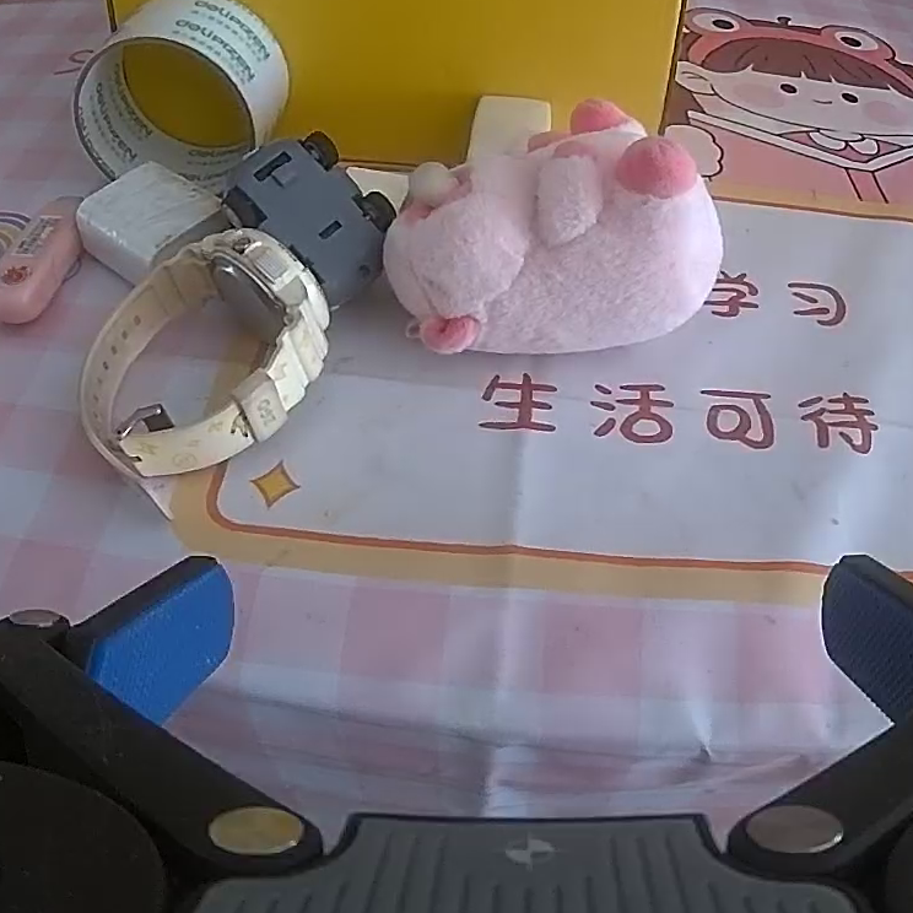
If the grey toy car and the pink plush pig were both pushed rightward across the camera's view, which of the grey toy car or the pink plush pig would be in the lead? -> The pink plush pig.
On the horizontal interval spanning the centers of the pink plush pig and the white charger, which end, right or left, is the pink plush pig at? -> Right.
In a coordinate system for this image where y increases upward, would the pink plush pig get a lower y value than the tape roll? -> Yes.
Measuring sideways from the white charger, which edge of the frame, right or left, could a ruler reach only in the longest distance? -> Right.
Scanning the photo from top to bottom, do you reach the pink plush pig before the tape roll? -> No.
